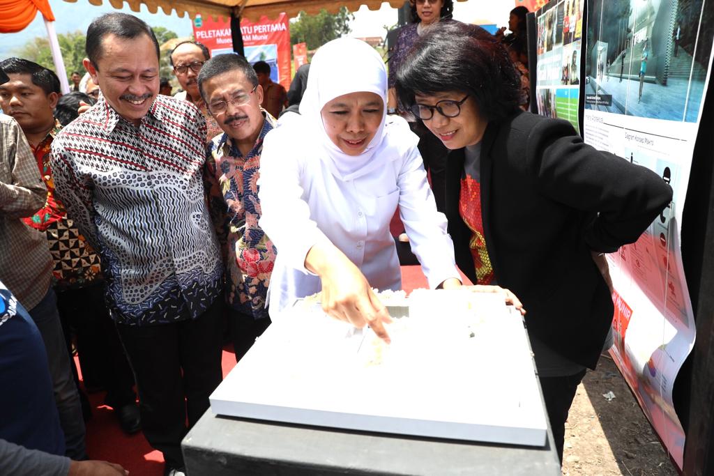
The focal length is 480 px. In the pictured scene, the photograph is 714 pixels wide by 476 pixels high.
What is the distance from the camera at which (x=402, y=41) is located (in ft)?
10.7

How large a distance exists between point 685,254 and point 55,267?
231 centimetres

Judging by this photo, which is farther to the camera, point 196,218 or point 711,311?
point 196,218

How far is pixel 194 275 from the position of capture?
5.48 feet

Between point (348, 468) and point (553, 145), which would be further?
point (553, 145)

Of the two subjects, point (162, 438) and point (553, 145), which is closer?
point (553, 145)

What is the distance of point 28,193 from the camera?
168cm

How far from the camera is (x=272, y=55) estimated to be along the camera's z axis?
10.5 meters

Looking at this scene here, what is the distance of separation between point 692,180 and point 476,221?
1.85ft

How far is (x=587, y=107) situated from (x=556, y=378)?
1.31 m

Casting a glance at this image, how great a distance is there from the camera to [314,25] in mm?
29531

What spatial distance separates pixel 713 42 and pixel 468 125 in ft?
1.89

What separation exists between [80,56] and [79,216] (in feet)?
118

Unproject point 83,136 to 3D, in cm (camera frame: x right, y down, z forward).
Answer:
(-85, -31, 150)

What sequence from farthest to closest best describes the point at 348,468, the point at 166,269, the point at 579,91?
the point at 579,91 → the point at 166,269 → the point at 348,468

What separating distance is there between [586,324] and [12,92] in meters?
2.35

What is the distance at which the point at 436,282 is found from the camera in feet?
4.13

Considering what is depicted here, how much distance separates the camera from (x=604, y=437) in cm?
202

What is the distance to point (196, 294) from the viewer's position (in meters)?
1.69

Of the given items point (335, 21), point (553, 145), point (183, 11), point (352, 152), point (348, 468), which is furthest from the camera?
point (335, 21)

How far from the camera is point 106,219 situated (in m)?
1.55

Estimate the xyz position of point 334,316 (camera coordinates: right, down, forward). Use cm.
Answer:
(-4, 15, 89)

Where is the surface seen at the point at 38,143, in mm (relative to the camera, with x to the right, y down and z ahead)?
(-1345, -398, 2043)
